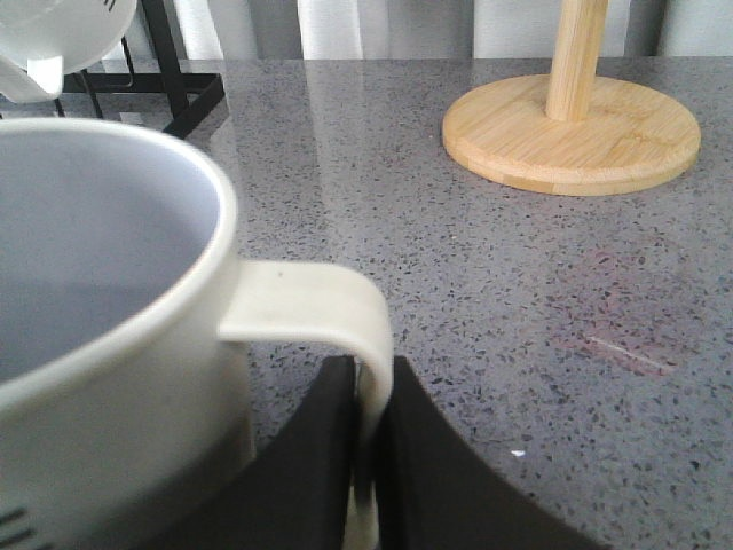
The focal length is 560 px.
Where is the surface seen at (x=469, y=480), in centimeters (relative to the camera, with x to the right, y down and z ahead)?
(1.3, 2.7, 7.1)

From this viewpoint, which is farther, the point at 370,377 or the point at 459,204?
the point at 459,204

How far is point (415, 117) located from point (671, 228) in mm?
166

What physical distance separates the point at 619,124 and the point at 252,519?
11.67 inches

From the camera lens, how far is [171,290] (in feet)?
0.242

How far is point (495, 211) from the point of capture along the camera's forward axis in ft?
0.856

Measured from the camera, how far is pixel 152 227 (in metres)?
0.112

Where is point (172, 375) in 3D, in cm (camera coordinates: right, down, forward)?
(-2.5, 1.5, 7.4)

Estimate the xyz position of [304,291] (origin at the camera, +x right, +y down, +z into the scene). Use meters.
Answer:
(-0.009, 0.005, 0.089)

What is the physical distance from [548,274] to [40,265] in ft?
0.574

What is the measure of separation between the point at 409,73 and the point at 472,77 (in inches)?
1.81

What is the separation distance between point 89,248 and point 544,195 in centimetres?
21.1

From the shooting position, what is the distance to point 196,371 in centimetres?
7.8

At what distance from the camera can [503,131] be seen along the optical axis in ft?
0.993

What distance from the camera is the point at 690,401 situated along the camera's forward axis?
0.561 ft

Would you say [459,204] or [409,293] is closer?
[409,293]

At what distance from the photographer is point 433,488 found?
69mm

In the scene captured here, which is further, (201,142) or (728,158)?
(201,142)

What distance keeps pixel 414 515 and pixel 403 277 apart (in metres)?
0.165

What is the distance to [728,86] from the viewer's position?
357 mm

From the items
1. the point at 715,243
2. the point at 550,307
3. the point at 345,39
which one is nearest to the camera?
the point at 550,307

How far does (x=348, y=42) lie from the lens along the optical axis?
1.462ft

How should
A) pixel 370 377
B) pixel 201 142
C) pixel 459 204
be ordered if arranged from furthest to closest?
pixel 201 142
pixel 459 204
pixel 370 377
